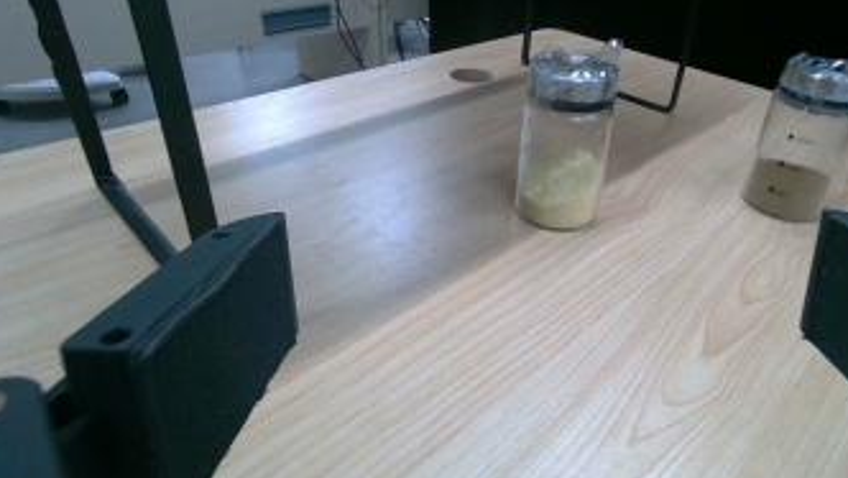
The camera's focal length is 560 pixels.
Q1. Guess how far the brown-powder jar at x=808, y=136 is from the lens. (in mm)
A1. 424 mm

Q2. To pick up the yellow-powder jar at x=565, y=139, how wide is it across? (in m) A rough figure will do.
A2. 0.06 m

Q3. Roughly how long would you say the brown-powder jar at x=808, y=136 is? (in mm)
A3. 129 mm

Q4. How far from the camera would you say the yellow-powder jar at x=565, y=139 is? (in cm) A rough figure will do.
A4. 38 cm

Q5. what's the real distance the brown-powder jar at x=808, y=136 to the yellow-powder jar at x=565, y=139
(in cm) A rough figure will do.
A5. 20 cm

